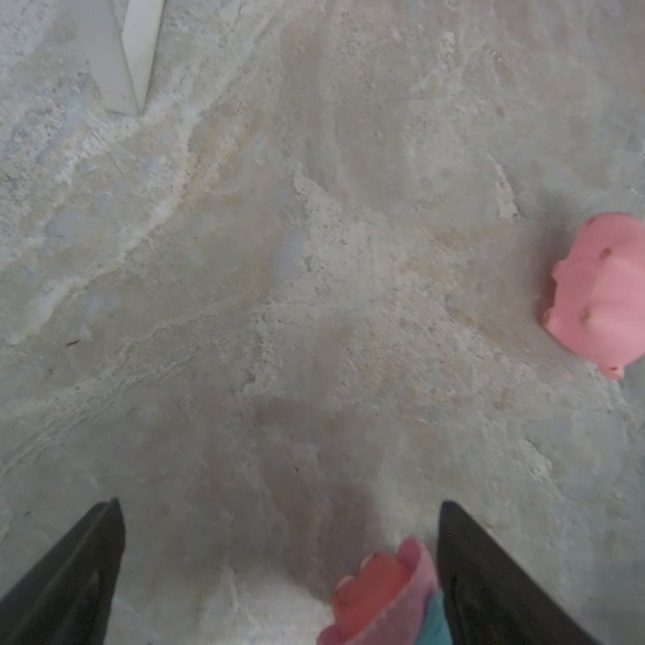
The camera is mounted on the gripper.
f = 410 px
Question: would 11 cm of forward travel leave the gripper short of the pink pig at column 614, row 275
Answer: no

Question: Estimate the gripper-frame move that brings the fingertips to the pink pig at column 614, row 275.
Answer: 0.106 m to the right, 0.034 m up, 0.053 m forward

